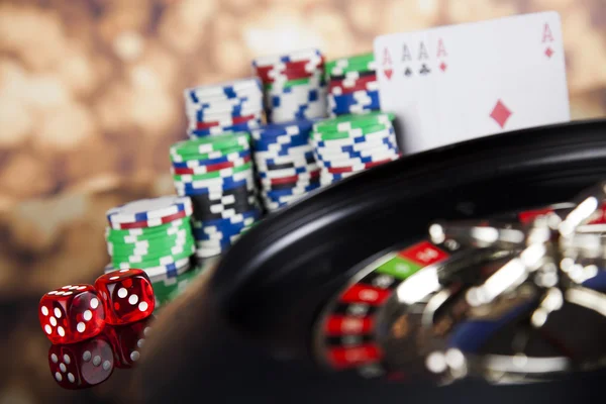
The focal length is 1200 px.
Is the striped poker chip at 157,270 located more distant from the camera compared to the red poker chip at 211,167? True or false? False.
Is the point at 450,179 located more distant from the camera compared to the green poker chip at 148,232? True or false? False.
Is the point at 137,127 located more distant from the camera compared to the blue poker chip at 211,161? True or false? True.
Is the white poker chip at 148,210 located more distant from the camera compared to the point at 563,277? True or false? True.
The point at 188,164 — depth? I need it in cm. Approximately 61.3 cm.
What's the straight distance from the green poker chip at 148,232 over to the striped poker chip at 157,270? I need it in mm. Approximately 57 mm.
